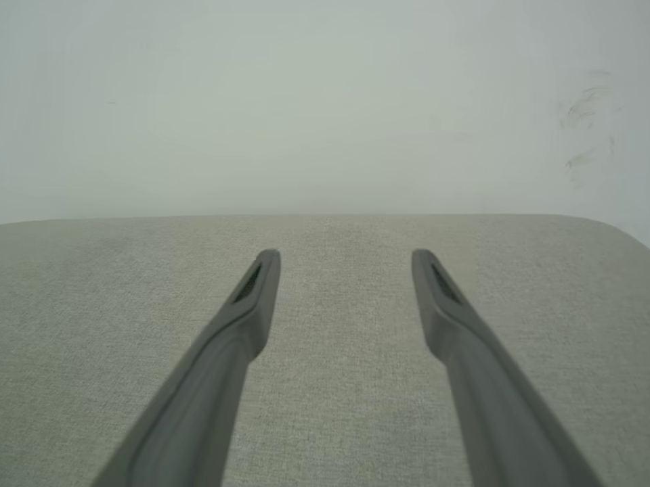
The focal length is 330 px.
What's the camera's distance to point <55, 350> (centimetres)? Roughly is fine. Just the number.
30
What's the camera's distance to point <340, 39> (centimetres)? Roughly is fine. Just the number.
52
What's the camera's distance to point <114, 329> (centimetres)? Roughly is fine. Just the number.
31
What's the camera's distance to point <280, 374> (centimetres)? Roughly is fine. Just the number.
25
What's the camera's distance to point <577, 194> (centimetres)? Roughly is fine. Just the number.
59
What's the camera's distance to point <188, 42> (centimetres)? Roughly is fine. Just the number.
56
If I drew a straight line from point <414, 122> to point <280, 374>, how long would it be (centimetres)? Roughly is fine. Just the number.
48
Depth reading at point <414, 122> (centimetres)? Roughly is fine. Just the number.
57
